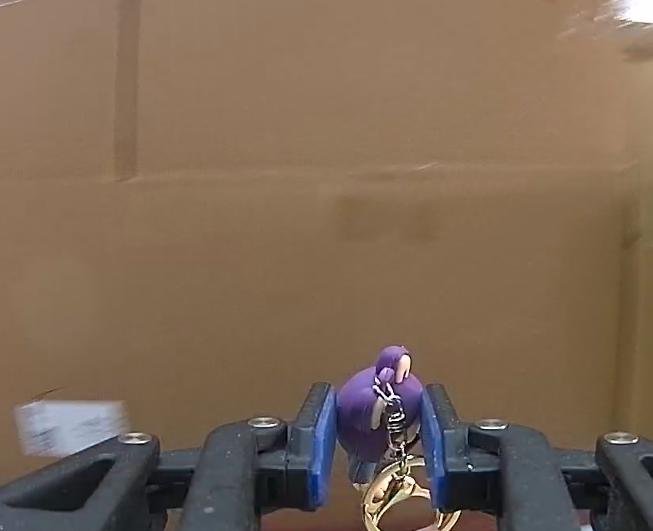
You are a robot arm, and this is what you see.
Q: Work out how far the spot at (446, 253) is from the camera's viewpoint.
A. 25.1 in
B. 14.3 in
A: B. 14.3 in
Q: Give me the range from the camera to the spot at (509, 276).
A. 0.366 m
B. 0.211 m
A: A. 0.366 m
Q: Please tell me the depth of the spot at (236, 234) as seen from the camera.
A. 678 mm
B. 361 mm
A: B. 361 mm
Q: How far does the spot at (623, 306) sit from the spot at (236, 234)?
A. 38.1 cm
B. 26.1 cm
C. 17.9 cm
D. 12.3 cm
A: B. 26.1 cm
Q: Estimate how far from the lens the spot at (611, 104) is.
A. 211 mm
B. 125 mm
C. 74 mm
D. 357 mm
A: D. 357 mm
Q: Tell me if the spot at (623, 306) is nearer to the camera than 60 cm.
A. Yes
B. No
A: A. Yes
